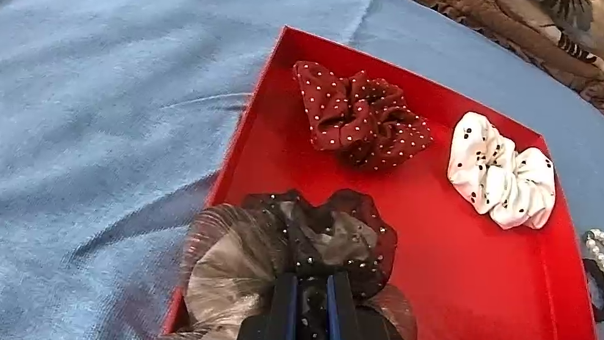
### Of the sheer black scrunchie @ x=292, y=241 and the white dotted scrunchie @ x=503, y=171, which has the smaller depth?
the sheer black scrunchie

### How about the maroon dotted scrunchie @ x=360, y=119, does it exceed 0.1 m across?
no

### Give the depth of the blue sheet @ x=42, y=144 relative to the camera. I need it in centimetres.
approx. 17.3 cm

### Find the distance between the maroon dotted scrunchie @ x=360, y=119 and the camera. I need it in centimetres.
approx. 19.9 cm

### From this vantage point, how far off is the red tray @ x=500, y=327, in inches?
approx. 7.7 in

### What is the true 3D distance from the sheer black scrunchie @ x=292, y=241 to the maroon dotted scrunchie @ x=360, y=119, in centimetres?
approx. 9.9 cm

